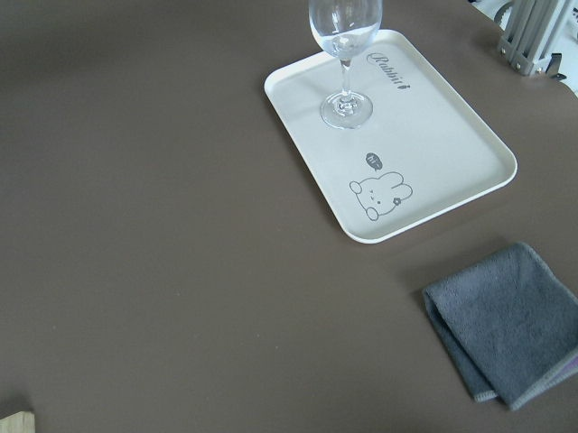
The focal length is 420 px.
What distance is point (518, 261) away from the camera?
1.390ft

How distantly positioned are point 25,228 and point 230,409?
0.361 metres

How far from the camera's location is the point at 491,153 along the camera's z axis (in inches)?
19.95

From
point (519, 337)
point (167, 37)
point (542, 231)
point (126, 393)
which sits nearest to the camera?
point (519, 337)

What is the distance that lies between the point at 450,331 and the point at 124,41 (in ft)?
2.229

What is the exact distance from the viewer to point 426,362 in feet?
1.319

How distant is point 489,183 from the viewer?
487 mm

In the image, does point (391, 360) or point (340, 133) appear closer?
point (391, 360)

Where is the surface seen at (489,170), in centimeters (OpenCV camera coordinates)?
(23.6, -5.4, 49.6)

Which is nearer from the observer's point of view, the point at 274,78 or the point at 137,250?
the point at 137,250

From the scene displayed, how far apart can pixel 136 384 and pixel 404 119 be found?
1.465 ft

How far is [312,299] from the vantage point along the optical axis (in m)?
0.447

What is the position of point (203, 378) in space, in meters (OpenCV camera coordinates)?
(-0.087, 0.165, 0.421)

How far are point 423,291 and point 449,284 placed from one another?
27 millimetres

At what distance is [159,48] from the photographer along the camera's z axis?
69.4cm

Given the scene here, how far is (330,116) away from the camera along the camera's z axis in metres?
0.566

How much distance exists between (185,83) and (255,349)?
0.422m

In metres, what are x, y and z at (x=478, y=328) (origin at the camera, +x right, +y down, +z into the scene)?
(0.181, 0.110, 0.403)

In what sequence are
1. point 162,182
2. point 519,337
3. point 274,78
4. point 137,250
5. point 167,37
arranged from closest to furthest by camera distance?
point 519,337 → point 137,250 → point 162,182 → point 274,78 → point 167,37

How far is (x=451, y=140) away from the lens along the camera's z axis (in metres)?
0.524

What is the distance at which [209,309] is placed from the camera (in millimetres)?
456

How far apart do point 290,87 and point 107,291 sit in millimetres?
369
